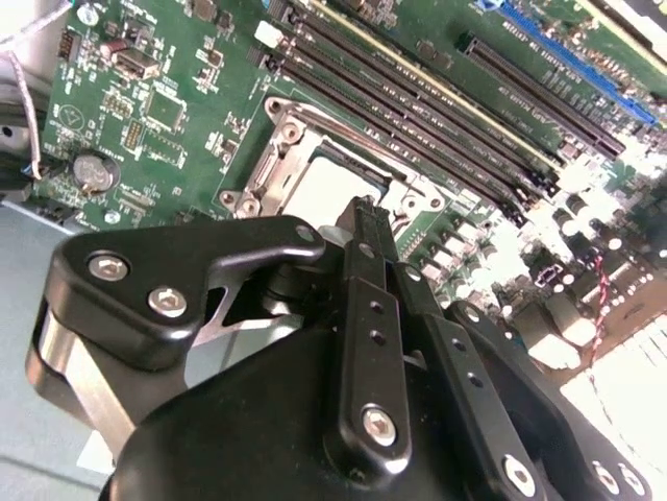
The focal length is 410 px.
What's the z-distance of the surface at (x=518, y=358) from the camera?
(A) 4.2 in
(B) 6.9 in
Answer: A
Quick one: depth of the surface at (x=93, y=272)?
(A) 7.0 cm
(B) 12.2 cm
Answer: A
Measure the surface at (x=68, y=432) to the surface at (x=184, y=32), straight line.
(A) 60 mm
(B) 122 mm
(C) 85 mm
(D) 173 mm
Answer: D
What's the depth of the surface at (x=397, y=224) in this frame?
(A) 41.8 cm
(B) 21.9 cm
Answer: B
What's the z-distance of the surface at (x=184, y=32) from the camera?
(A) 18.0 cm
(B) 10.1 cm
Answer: A
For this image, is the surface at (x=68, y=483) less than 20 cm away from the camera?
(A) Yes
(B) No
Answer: A
